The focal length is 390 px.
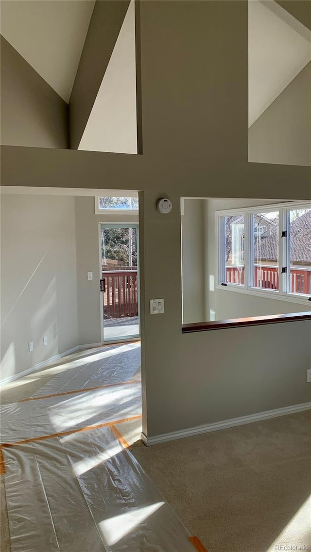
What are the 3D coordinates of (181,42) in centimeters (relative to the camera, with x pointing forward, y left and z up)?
(300, -20, 181)

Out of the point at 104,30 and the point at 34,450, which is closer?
the point at 34,450

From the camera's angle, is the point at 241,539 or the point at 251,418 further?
the point at 251,418

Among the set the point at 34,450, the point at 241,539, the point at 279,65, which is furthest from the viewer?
the point at 279,65

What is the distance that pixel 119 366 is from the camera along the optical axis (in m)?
4.98

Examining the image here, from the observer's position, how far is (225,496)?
2.44 metres

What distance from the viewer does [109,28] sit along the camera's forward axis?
349 centimetres

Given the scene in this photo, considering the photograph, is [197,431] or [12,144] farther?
[12,144]

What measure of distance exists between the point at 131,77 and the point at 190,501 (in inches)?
147

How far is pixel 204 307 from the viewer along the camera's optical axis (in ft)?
22.9

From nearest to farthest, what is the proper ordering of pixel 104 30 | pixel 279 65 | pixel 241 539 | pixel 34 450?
pixel 241 539, pixel 34 450, pixel 104 30, pixel 279 65

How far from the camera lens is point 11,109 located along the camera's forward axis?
3.96 meters

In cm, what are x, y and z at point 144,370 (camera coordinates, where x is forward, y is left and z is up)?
(307, 9, -75)

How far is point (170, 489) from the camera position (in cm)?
252

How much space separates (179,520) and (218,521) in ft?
0.75

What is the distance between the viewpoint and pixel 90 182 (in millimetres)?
2818

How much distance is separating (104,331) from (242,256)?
8.06ft

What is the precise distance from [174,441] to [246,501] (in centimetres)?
86

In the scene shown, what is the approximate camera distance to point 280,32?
399 cm

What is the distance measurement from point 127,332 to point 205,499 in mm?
4014

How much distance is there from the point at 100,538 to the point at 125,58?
3.80 metres

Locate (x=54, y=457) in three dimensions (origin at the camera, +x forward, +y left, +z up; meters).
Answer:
(2.90, 0.75, -1.36)

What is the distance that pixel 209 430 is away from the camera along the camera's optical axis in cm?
328
